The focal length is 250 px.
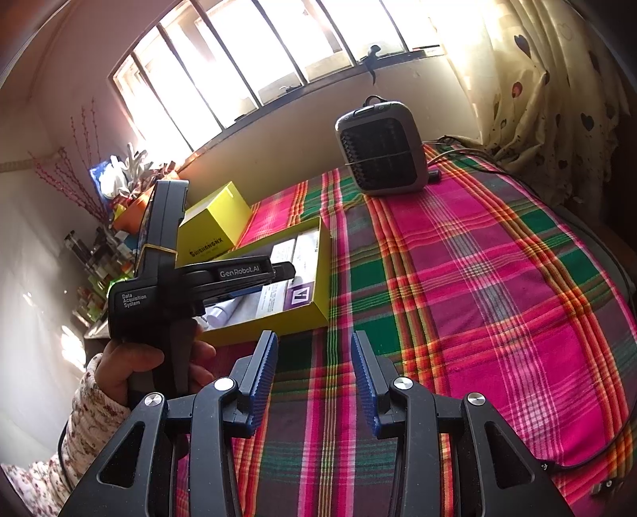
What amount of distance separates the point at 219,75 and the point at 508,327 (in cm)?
81.4

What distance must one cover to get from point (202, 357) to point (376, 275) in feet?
0.579

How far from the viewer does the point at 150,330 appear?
0.134 meters

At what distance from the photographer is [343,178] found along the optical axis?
0.480 m

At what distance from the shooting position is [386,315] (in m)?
0.202

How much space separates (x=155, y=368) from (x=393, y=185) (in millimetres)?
342

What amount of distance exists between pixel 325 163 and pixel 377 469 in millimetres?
655

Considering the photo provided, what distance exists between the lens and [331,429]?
5.92 inches

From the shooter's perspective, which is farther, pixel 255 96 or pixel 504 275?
pixel 255 96

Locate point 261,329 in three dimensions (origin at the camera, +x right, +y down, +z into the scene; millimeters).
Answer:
(-54, 55, 230)

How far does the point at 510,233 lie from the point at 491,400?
170mm

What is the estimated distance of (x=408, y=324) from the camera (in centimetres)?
18.7

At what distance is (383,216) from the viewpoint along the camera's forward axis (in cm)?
30.7

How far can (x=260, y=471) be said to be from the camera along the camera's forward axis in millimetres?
141

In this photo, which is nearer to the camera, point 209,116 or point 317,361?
point 317,361

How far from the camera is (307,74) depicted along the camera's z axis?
1.557 feet

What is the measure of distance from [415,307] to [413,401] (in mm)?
137

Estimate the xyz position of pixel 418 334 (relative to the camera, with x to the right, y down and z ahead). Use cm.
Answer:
(7.9, 4.7, 17.5)

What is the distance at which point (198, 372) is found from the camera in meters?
0.158

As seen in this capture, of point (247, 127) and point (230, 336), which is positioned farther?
point (247, 127)

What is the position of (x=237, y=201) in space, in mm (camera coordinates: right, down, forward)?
(-176, -161, 512)

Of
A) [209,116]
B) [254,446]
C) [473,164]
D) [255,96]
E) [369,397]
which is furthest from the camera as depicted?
[209,116]

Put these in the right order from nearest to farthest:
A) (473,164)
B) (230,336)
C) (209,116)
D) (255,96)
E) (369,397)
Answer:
(369,397)
(230,336)
(473,164)
(255,96)
(209,116)
